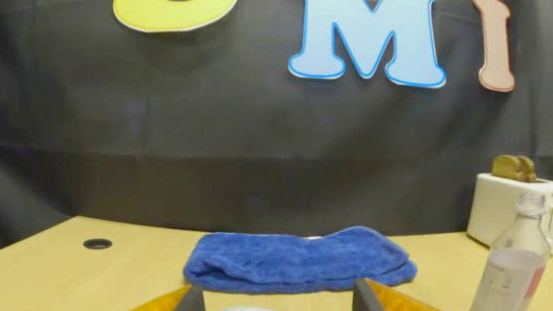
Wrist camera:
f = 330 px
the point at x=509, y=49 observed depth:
70.7 cm
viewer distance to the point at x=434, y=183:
72.3 cm
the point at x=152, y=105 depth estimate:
66.4 cm
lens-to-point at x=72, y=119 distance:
63.7 cm
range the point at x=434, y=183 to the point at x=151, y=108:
70.0 cm
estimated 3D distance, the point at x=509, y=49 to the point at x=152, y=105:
98.7 cm
